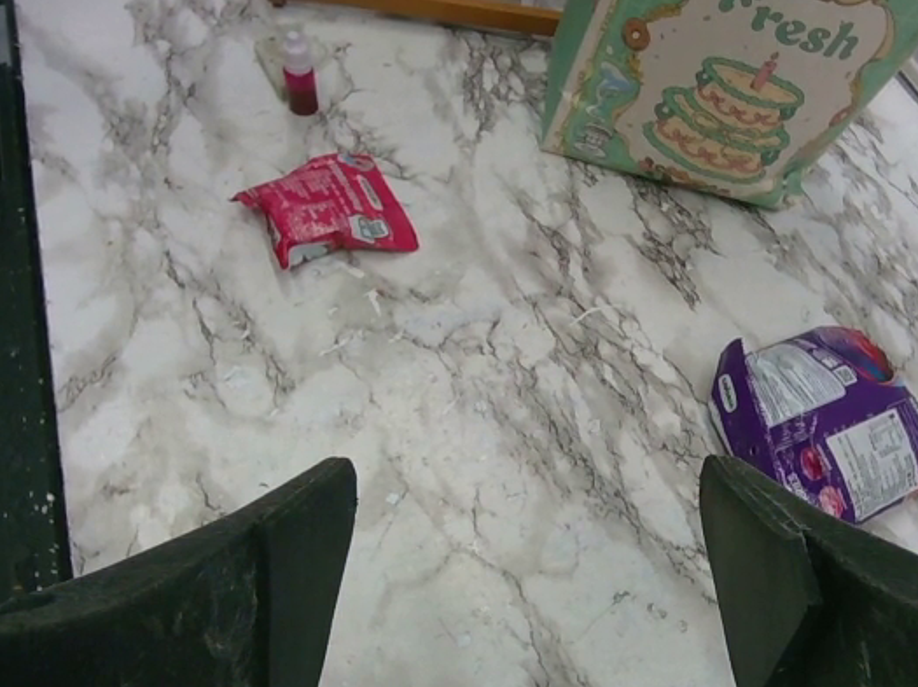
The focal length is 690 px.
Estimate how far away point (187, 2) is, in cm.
52.5
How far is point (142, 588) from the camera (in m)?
0.079
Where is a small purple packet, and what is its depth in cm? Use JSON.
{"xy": [813, 408], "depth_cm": 38.9}
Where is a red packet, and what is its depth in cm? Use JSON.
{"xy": [336, 205], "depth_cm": 43.2}
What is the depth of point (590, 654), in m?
0.347
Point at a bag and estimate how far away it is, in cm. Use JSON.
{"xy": [709, 76], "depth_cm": 41.8}
